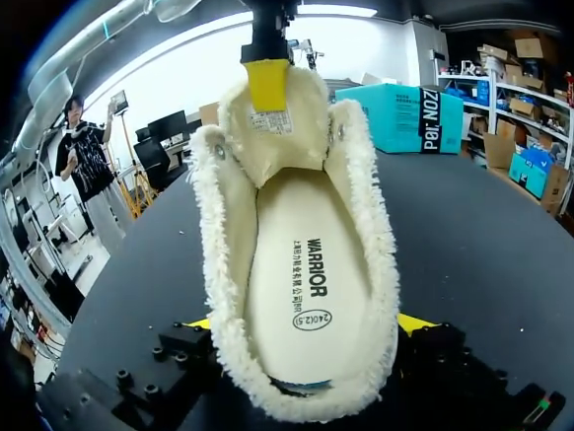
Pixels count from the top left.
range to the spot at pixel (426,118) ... 0.32 m
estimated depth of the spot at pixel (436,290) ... 0.10 m
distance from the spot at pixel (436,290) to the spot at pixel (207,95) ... 3.46 m
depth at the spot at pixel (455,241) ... 0.14 m
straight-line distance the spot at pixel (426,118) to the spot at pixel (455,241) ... 0.32 m
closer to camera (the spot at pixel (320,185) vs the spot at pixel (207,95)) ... the spot at pixel (320,185)
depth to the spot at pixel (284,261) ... 0.12 m
